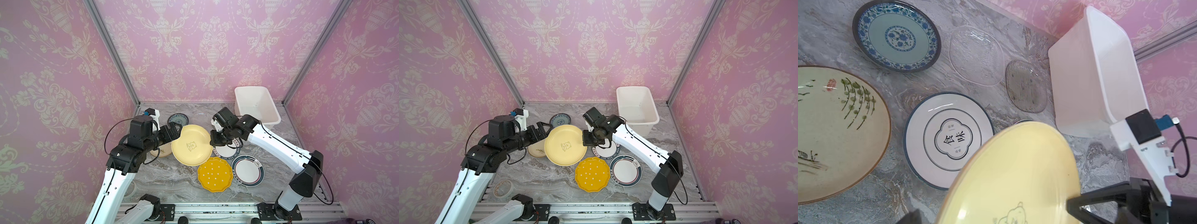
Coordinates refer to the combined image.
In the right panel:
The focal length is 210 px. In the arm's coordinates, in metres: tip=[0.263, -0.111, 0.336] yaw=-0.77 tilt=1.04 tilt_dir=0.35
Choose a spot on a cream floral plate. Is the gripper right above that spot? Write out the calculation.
Cream floral plate: at (801, 133)
Spot straight below the gripper: (958, 214)
Gap right in the picture ≈ -0.140 m
Gap up in the picture ≈ 0.090 m
Picture right, in the arm's axes = (cos(yaw), sin(yaw)) = (cos(-0.77), sin(-0.77)) = (0.718, -0.696)
Picture up, in the arm's axes = (-sin(yaw), cos(yaw)) = (0.696, 0.718)
Move = gap right * picture right + gap up * picture up = -0.140 * (0.718, -0.696) + 0.090 * (0.696, 0.718) = (-0.038, 0.162) m
Goal = tip + move = (0.263, -0.111) + (-0.038, 0.162) = (0.225, 0.051) m
Length of the move = sqrt((-0.038)^2 + 0.162^2) = 0.166 m
Lined up (within 0.02 m)? 0.166 >= 0.02, so no
